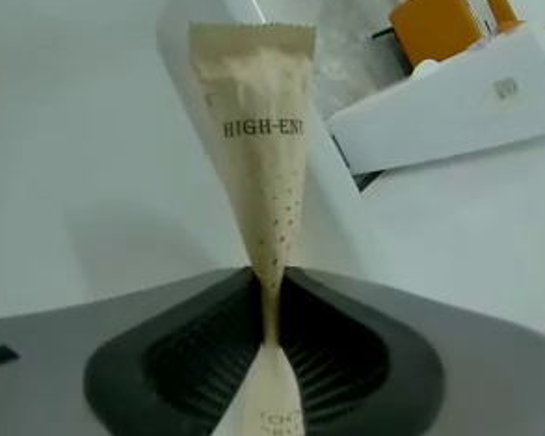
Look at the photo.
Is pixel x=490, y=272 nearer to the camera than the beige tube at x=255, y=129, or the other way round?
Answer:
The beige tube at x=255, y=129.
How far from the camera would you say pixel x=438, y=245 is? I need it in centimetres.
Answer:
57 centimetres.
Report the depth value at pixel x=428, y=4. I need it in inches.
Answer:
40 inches.
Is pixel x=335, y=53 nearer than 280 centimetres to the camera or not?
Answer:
Yes.
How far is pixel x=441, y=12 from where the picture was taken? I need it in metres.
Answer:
1.00 metres.
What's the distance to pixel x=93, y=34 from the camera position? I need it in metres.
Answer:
0.09 metres.
